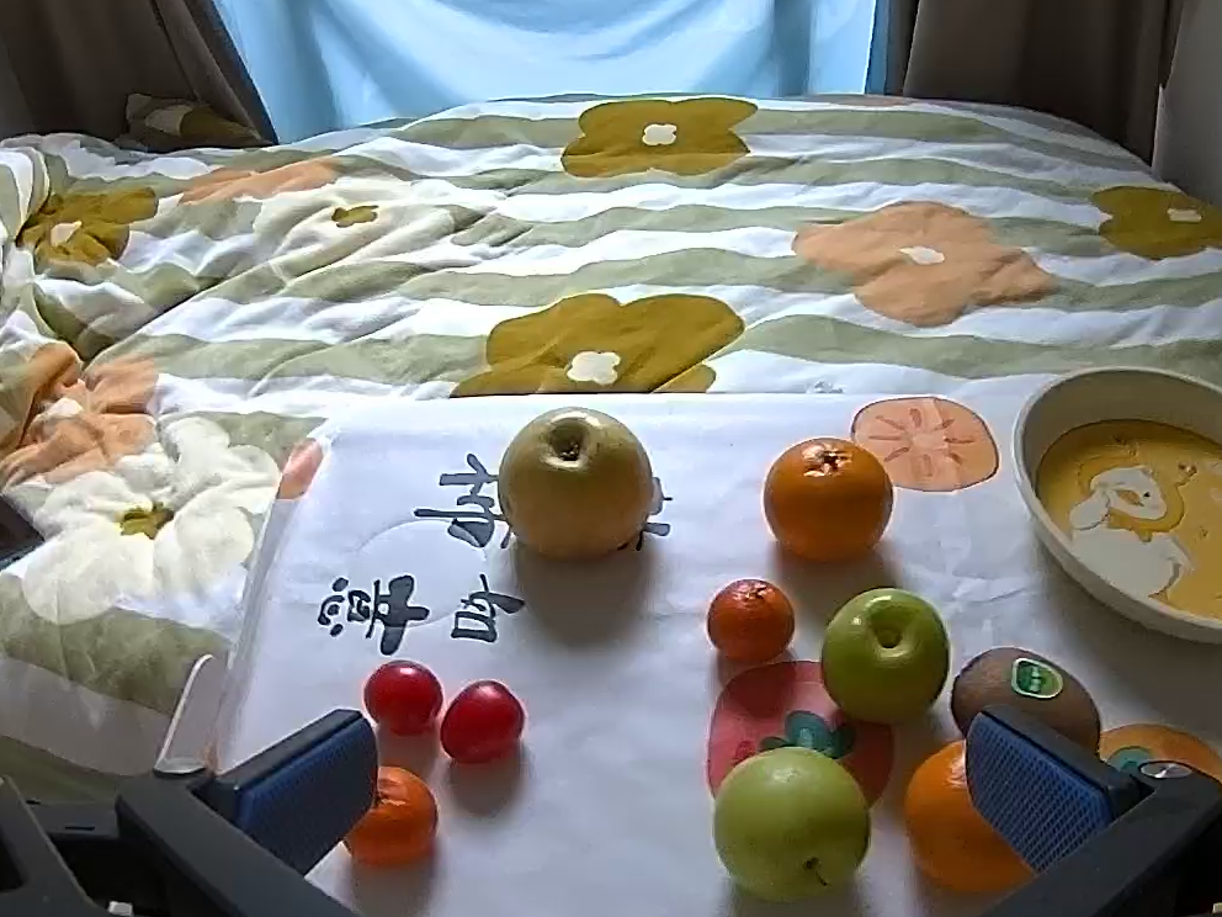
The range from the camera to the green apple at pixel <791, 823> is 28.8 cm.
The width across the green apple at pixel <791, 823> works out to 5.3 cm.
